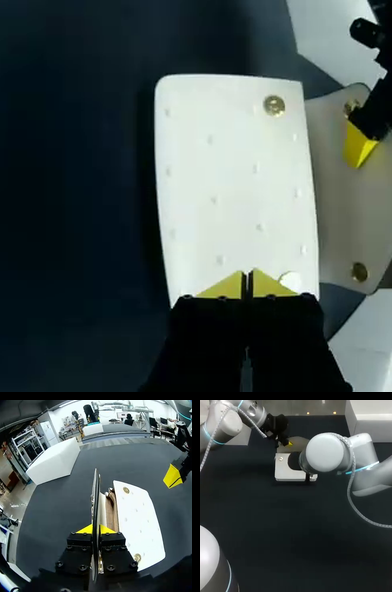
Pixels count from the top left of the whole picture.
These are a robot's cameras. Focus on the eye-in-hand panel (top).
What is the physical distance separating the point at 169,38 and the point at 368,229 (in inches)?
11.34

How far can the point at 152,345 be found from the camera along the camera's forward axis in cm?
21.3

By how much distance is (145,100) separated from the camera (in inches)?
9.03

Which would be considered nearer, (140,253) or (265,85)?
(265,85)

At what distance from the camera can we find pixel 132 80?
0.222 meters

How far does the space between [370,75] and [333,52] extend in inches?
6.13

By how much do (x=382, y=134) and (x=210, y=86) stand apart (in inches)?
5.68

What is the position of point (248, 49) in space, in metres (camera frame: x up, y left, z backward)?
(0.217, -0.071, -0.320)

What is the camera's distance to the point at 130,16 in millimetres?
216

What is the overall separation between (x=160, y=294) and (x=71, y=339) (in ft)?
0.327

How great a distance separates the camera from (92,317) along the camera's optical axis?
0.187m

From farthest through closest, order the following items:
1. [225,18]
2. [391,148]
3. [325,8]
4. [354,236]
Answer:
[325,8], [225,18], [354,236], [391,148]

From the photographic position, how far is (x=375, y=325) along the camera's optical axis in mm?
389

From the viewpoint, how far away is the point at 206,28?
276 millimetres

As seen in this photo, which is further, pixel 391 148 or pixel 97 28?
pixel 97 28

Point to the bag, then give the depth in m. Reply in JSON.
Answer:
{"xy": [235, 180], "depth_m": 0.184}

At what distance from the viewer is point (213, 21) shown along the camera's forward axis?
28.3 centimetres

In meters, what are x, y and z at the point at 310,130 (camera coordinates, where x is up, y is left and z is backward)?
(0.066, -0.113, -0.225)
